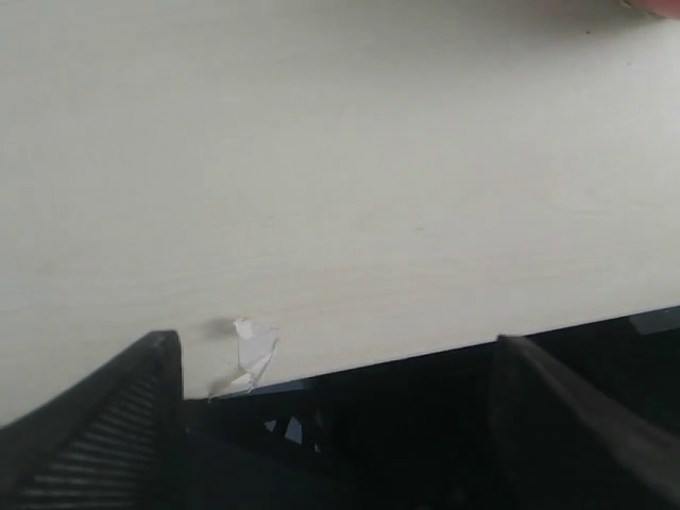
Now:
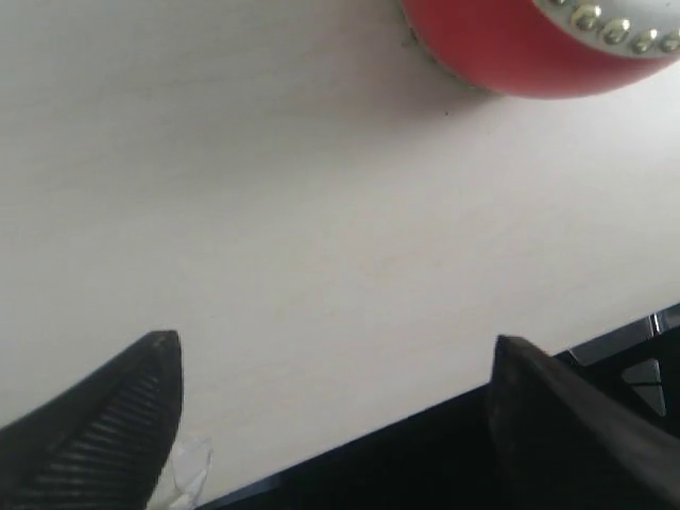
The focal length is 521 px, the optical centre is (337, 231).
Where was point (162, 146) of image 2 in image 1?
[278, 18]
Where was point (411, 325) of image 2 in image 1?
[497, 256]
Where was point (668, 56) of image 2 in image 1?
out of view
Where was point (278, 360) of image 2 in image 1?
[356, 266]
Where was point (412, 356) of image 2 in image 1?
[491, 287]
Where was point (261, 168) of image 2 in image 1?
[376, 60]
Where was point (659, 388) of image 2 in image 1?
out of view
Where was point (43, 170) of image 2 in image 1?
[155, 25]
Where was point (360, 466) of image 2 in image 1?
[407, 385]
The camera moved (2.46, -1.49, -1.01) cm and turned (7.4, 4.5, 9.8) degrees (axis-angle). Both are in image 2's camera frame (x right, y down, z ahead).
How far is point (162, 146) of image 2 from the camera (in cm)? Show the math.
Same point in image 1: (278, 18)
Lens distortion: small
With the camera's turn undone = (278, 18) rotated by (-7.4, -4.5, -9.8) degrees = (211, 106)
Parallax in x = 211 - 162 = 49 px
Pixels from centre = 211 - 337 = -126 px
Depth = (focal length × move right - pixels from centre × move ahead) / parallax = (521 × 2.46 - (-126) × (-1.01)) / 49 = (1281.66 - 127.26) / 49 = 1154.4 / 49 = 23.6 cm
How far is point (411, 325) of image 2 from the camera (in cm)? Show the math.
Same point in image 1: (497, 256)
Lens distortion: small
With the camera's turn undone = (497, 256) rotated by (-7.4, -4.5, -9.8) degrees = (462, 299)
Parallax in x = 462 - 411 = 51 px
Pixels from centre = 462 - 337 = 125 px
Depth = (focal length × move right - pixels from centre × move ahead) / parallax = (521 × 2.46 - 125 × (-1.01)) / 51 = (1281.66 - (-126.25)) / 51 = 1407.91 / 51 = 27.6 cm
